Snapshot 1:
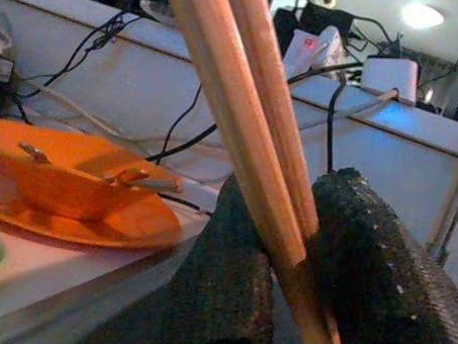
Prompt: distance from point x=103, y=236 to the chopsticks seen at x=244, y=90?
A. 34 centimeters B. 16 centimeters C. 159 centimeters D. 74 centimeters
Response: A. 34 centimeters

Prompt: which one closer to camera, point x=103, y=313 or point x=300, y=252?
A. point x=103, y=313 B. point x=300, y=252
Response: B. point x=300, y=252

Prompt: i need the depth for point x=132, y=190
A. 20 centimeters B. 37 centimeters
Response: B. 37 centimeters

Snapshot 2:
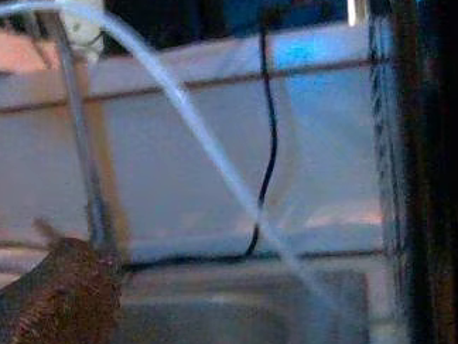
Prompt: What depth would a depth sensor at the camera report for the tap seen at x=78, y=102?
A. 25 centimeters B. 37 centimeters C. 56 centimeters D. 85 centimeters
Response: C. 56 centimeters

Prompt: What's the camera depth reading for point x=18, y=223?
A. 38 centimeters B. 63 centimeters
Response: B. 63 centimeters

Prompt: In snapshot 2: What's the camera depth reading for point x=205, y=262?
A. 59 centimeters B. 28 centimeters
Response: A. 59 centimeters

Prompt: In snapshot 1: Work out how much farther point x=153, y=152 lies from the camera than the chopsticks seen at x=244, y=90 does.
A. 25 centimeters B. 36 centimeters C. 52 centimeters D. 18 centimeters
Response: C. 52 centimeters

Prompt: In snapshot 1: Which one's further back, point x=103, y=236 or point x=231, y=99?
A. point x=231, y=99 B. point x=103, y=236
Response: B. point x=103, y=236

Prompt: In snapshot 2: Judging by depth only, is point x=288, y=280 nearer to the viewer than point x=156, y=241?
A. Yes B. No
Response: A. Yes

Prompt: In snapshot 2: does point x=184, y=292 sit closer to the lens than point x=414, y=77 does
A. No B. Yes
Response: A. No

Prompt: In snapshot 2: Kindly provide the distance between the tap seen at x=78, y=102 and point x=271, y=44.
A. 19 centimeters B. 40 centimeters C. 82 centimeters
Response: A. 19 centimeters

